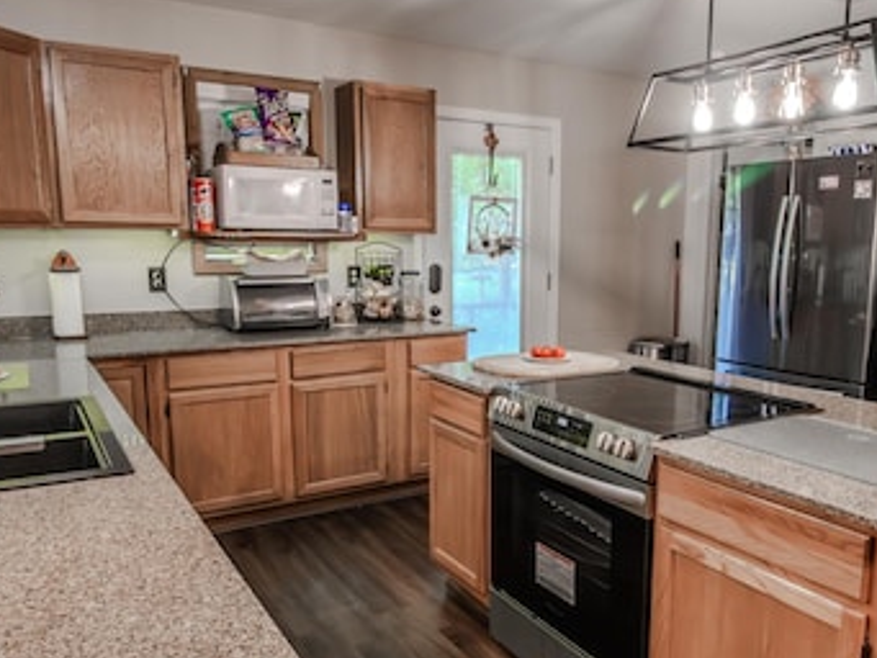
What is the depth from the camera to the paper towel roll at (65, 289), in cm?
351.1
